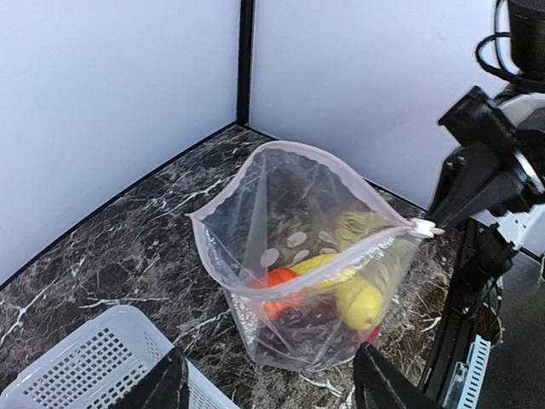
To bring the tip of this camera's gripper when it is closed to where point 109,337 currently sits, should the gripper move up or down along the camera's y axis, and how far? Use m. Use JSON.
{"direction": "down", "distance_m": 0.122}

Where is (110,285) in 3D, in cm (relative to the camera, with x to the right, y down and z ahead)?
(-27.6, 14.3, 45.8)

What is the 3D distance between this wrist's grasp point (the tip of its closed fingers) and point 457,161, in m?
0.192

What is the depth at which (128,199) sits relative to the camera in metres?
0.613

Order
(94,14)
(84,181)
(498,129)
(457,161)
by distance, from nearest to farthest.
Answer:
(498,129) → (457,161) → (94,14) → (84,181)

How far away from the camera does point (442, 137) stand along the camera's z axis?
593 millimetres

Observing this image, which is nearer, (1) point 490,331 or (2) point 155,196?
(1) point 490,331

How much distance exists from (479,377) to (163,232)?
662 millimetres

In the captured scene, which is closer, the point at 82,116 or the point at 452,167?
the point at 452,167

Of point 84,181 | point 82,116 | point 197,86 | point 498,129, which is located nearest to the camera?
point 498,129

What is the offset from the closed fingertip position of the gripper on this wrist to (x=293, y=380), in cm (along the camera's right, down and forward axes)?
(3.8, 20.1, 28.1)

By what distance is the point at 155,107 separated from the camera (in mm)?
628

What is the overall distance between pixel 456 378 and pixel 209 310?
0.438 m

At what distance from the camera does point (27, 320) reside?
378mm

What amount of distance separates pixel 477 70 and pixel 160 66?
2.289 feet

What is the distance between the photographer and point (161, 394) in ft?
0.222

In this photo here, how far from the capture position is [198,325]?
42.7cm

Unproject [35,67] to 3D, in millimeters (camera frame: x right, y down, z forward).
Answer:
(-391, -234, 350)

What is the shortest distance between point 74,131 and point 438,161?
818mm

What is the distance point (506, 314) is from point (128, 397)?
68.4cm

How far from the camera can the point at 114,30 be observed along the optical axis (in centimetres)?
44.4

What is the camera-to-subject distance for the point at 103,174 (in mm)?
583

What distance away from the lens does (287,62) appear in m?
0.730

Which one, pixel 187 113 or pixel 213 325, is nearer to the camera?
pixel 213 325

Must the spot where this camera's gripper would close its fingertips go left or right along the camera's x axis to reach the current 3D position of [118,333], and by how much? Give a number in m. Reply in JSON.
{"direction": "left", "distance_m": 0.199}

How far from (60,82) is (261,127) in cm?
61.9

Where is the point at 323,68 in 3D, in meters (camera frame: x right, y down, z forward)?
(0.148, -0.351, 0.684)
